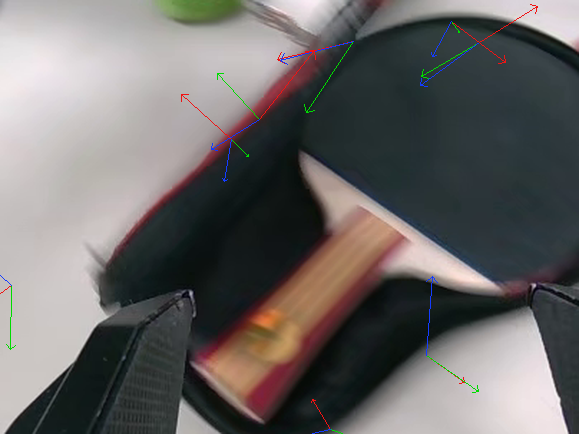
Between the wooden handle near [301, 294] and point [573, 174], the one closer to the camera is the wooden handle near [301, 294].
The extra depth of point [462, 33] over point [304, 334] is 9.9 centimeters.
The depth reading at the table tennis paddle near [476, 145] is 28.0 centimeters.
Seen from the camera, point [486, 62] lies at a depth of 30.9 centimeters.
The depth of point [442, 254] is 24.7 centimeters.
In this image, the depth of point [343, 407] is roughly 20.7 centimeters.
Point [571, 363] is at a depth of 8.9 centimeters.
